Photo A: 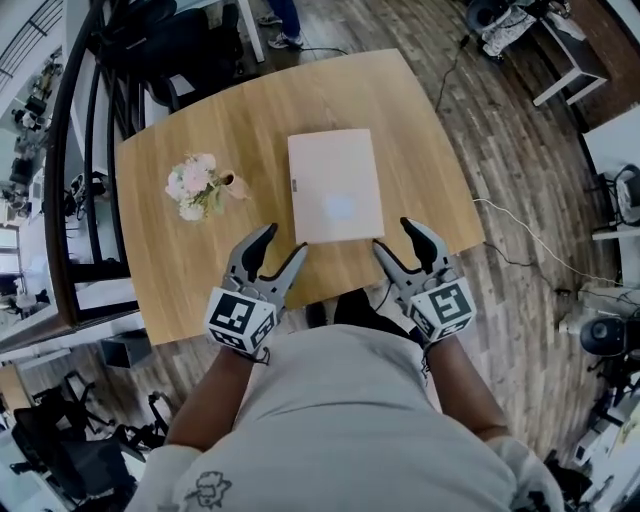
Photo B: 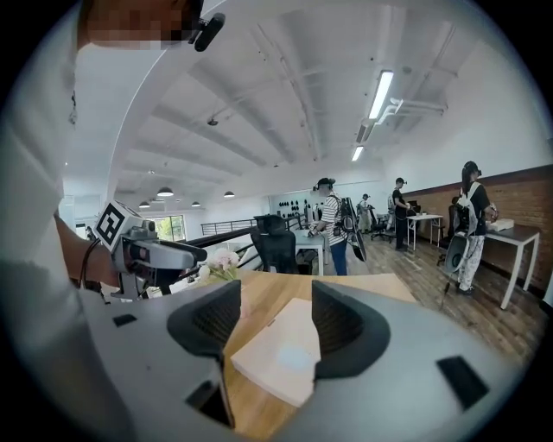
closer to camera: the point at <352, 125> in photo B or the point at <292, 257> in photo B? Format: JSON {"estimate": "point at <292, 257> in photo B"}
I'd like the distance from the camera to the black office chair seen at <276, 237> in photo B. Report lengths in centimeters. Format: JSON {"estimate_cm": 116}
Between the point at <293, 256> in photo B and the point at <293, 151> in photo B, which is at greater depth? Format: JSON {"estimate": "point at <293, 151> in photo B"}
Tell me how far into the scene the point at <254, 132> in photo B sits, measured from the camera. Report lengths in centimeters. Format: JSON {"estimate_cm": 362}
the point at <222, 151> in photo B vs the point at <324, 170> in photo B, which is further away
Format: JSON {"estimate": "point at <324, 170> in photo B"}
